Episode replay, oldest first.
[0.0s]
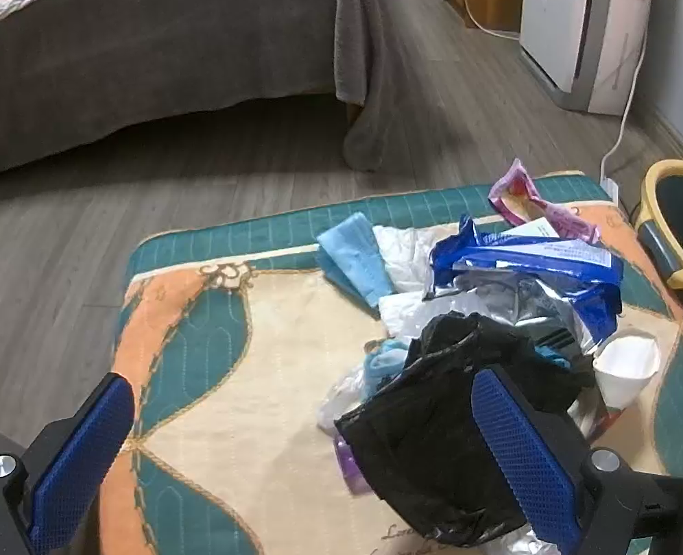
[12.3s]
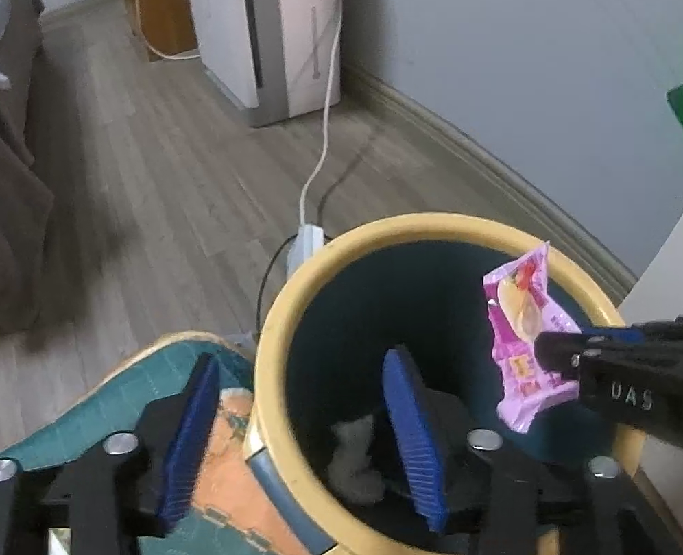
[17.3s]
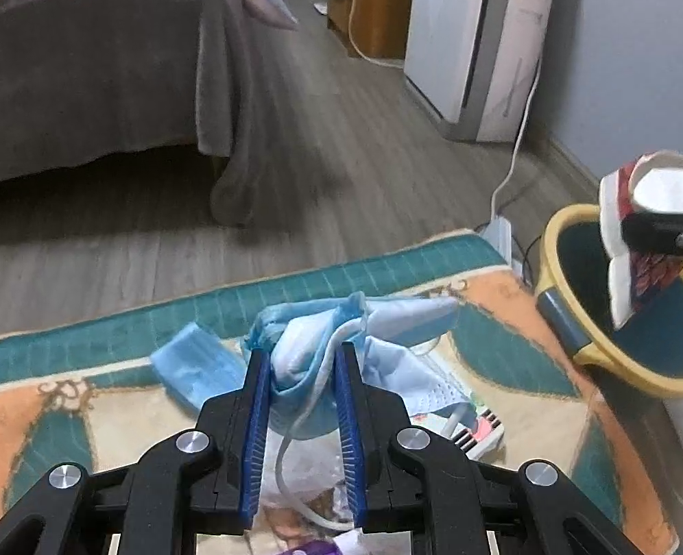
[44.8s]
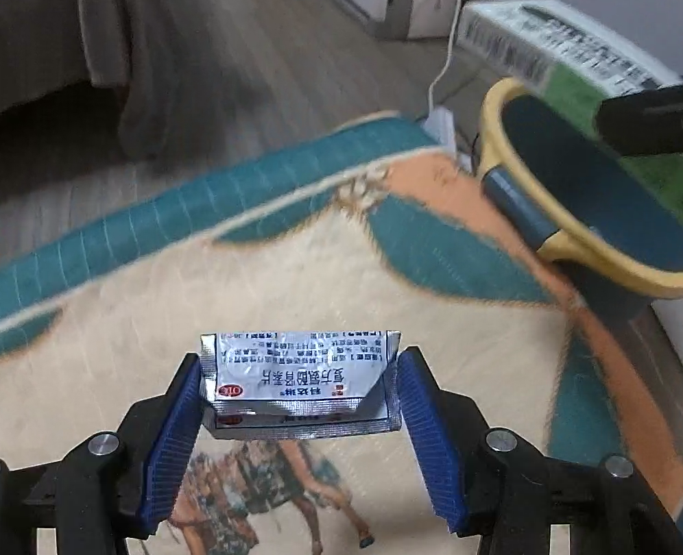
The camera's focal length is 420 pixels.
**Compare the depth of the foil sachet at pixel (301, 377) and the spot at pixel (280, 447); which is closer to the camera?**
The foil sachet at pixel (301, 377)

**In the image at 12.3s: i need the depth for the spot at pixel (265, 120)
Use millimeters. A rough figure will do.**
881 mm

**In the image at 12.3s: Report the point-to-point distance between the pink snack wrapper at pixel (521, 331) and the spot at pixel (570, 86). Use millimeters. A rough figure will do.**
470 mm

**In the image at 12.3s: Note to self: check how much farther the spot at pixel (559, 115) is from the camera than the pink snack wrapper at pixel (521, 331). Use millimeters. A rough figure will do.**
326 mm

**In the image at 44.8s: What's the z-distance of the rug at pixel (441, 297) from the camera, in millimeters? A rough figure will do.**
252 mm

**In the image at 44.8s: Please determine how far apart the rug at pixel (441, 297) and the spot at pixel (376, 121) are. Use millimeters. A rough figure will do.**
168 mm

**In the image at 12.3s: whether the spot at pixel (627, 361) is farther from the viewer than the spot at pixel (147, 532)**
Yes

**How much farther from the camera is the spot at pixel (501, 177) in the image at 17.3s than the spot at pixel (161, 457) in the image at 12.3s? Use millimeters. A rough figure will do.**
895 mm

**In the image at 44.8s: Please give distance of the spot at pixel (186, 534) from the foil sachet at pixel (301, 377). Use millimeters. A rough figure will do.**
138 mm

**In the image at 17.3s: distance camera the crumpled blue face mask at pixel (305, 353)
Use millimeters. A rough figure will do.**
126 mm

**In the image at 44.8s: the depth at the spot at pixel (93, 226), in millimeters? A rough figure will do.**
253 mm

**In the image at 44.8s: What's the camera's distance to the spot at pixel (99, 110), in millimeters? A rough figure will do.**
704 mm

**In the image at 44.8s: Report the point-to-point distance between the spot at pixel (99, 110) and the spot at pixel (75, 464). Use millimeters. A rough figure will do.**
862 mm

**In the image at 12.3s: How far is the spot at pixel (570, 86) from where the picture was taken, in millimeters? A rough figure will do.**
493 mm

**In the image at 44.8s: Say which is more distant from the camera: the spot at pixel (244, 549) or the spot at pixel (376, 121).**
The spot at pixel (376, 121)

